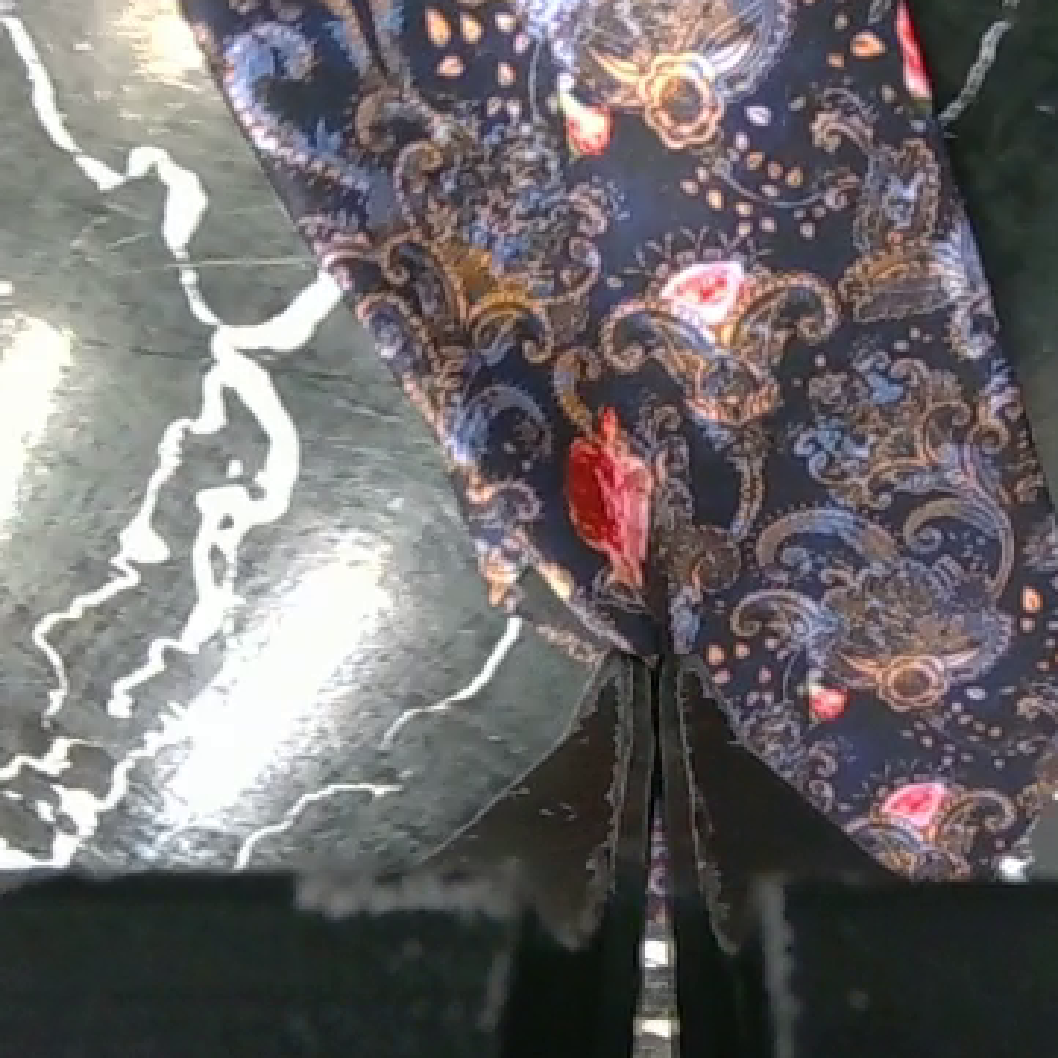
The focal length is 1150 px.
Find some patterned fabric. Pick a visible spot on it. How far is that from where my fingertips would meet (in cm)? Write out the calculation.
Where the fingertips would meet: pixel (654, 675), depth ≈ 14.9 cm
Patterned fabric: pixel (575, 80), depth ≈ 12.7 cm
Ahead = object depth − fingertip depth = 12.7 − 14.9 = -2.2 cm
Right of the fingertips ≈ -0.9 cm
Down from the fingertips ≈ -6.9 cm
Straight-line distance = √(ahead² + right² + down²) = √((-2.2)² + (-0.9)² + (-6.9)²) = 7.3 cm
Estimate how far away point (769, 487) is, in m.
0.144
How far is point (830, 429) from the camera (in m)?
0.142
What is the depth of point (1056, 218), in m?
0.132
